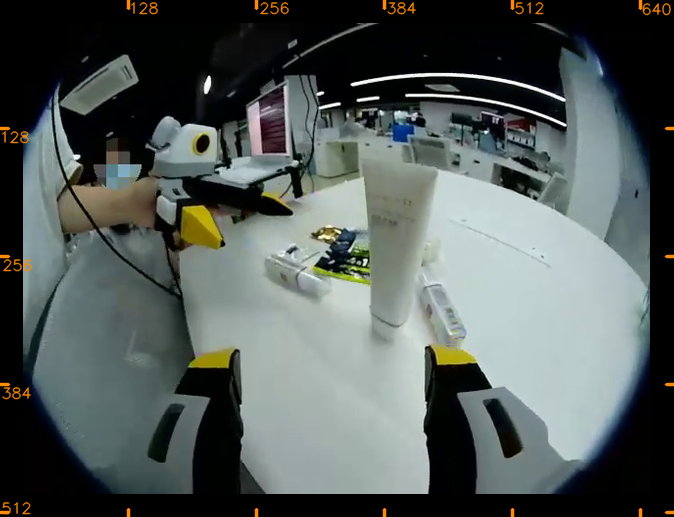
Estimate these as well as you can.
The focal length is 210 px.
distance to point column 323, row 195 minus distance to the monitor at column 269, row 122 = 15cm.
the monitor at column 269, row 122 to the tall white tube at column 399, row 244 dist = 62cm.
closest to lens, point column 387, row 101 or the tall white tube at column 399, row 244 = The tall white tube at column 399, row 244.
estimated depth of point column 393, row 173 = 13cm.
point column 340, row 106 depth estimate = 467cm.
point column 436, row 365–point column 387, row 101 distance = 638cm.
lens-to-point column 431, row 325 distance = 23cm.
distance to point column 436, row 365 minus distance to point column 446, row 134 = -436cm.
